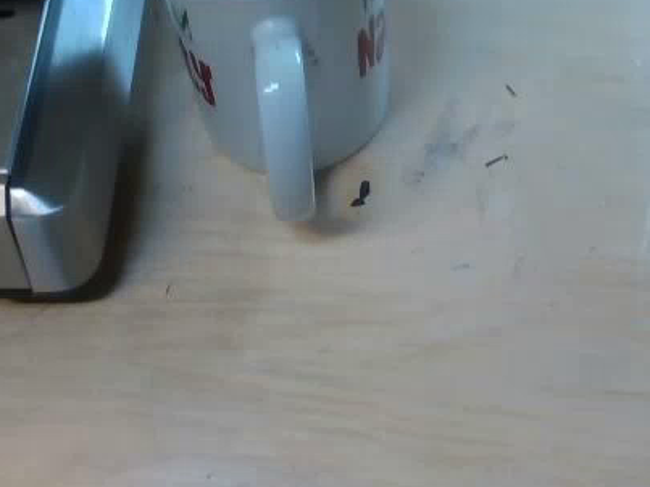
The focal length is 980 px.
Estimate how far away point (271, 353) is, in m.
0.375
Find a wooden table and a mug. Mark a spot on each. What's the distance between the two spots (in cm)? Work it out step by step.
Wooden table: pixel (399, 384), depth ≈ 36.3 cm
Mug: pixel (278, 60), depth ≈ 33.1 cm
Difference across the image ≈ 11.8 cm
Depth difference = 36.3 - 33.1 = 3.2 cm
Total distance = √(difference across the image² + depth difference²) = √(11.8² + 3.2²) = 12.2 cm
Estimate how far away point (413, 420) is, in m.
0.356
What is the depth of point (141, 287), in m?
0.394
